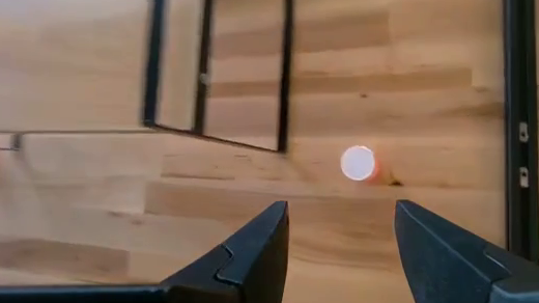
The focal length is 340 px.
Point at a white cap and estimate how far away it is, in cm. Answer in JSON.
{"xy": [358, 167], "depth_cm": 25.9}
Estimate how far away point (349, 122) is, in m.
0.332
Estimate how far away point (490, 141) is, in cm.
29.6
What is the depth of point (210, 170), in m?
0.369
